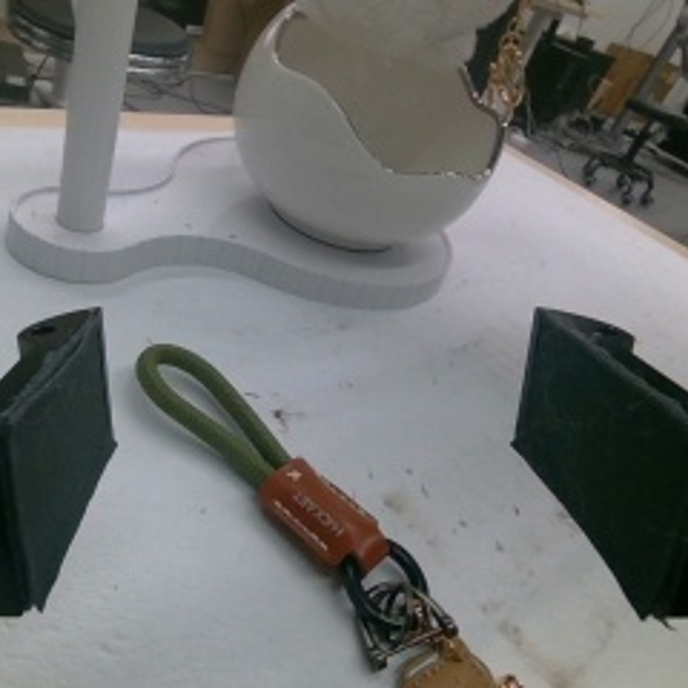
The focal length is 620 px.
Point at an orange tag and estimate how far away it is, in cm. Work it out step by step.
Pixel: (325, 520)
Edges: (275, 471), (373, 564)
Apparent size = √((373 - 275)² + (564 - 471)²) = 135 px
Actual size ≈ 3.9 cm
Depth = focal length · actual size / apparent size = 620 · 3.9 / 135 = 17.9 cm
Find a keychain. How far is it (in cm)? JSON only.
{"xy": [405, 623], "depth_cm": 16.7}
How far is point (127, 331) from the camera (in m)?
0.242
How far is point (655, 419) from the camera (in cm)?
7.8
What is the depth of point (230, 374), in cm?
24.0
